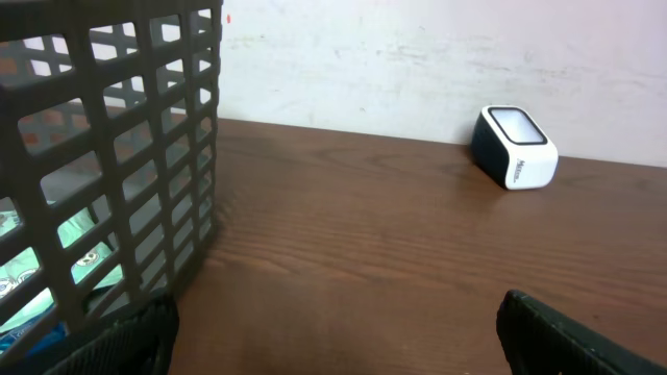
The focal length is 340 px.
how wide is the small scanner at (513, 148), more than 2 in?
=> Yes
